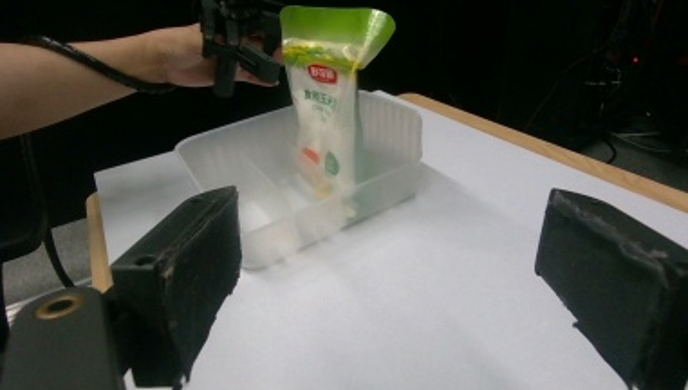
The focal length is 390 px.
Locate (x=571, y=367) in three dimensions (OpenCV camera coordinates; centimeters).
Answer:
(15.3, 11.6, 26.1)

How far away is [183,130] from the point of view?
1277mm

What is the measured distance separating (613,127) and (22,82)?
6.901ft

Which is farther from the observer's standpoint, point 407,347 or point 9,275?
point 9,275

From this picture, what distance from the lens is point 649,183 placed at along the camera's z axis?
17.48 inches

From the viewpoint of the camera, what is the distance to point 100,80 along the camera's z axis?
42.0 centimetres

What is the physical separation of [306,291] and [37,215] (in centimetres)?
31.2

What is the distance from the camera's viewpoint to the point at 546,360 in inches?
10.53

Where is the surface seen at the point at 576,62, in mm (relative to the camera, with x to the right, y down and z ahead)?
(836, -476, 1384)

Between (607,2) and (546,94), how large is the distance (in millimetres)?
395

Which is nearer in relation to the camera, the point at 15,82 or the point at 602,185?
the point at 15,82

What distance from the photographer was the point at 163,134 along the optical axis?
4.176 ft

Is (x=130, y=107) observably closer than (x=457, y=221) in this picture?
No

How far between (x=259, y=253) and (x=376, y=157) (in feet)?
0.683

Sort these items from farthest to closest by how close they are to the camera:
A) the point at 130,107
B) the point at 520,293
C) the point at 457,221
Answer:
1. the point at 130,107
2. the point at 457,221
3. the point at 520,293

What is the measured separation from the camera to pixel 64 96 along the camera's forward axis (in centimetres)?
40.8

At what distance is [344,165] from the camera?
1.244ft

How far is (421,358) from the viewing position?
278 millimetres

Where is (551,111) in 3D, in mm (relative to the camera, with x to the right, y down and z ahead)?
(829, -335, 1545)

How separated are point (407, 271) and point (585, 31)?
4.618ft

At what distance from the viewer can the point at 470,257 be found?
14.04 inches

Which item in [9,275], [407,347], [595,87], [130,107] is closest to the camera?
[407,347]

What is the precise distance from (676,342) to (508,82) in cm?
171.8
